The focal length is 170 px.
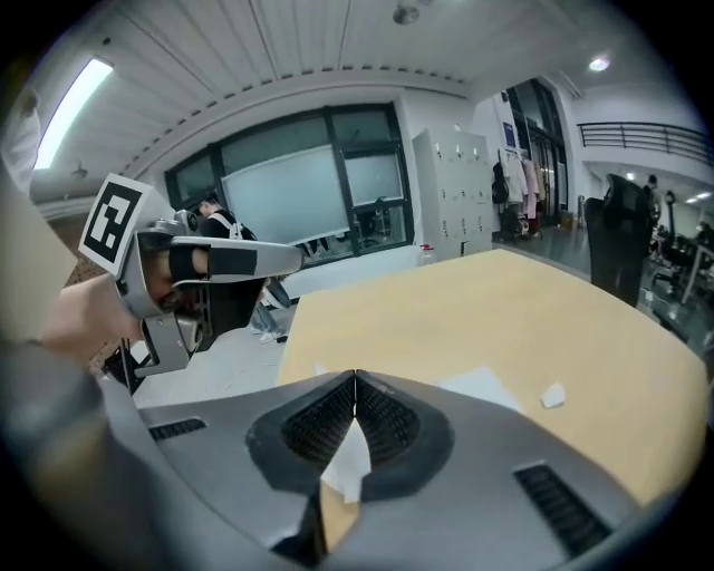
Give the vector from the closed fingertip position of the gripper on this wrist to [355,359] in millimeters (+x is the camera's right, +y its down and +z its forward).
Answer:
(8, 88, 219)

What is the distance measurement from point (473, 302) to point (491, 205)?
2310 mm

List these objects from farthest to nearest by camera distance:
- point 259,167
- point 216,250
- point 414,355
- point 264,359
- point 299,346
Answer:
point 259,167 → point 264,359 → point 299,346 → point 414,355 → point 216,250

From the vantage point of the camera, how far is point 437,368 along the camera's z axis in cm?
26.5

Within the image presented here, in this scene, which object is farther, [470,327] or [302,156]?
[302,156]

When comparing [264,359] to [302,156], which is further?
[302,156]

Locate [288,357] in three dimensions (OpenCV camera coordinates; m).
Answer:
(-0.153, 0.157, 0.362)

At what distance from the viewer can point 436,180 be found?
1.551 meters

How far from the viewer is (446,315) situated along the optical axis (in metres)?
0.382

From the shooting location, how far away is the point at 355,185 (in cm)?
213.9

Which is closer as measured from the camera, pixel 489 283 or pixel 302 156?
pixel 489 283

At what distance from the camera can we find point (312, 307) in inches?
21.61

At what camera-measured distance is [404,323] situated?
39.0 centimetres

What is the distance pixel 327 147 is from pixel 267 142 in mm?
876

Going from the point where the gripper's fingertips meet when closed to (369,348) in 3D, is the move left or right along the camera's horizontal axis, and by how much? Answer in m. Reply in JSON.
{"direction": "right", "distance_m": 0.039}

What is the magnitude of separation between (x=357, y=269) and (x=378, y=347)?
2029 millimetres

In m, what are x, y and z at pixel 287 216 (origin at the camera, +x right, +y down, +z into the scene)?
(-0.951, -1.025, 2.194)

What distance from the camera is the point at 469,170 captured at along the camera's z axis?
5.010ft

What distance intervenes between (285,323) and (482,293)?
2.146 metres

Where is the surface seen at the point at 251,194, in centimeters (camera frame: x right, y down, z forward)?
(-144.4, -133.1, 198.0)

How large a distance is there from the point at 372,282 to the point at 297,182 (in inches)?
85.95

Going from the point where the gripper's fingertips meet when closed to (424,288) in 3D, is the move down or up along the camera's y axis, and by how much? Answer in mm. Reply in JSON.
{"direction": "up", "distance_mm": 57}

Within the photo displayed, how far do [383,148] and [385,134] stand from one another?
33.3 centimetres

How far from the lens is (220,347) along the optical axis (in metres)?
1.782

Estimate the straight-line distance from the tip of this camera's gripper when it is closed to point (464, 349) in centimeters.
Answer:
28.7

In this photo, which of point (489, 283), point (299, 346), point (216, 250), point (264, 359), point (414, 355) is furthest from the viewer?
point (264, 359)

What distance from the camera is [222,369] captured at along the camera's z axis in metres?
1.445
